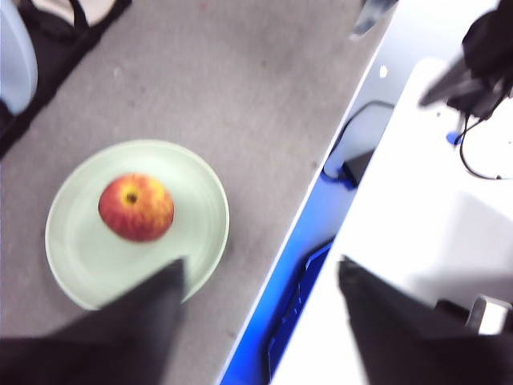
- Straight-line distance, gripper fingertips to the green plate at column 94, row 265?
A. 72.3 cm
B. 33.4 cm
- B.
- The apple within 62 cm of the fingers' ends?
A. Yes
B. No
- A.
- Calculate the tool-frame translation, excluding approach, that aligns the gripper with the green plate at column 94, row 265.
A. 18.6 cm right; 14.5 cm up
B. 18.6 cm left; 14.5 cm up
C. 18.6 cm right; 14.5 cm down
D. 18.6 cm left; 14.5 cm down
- D.
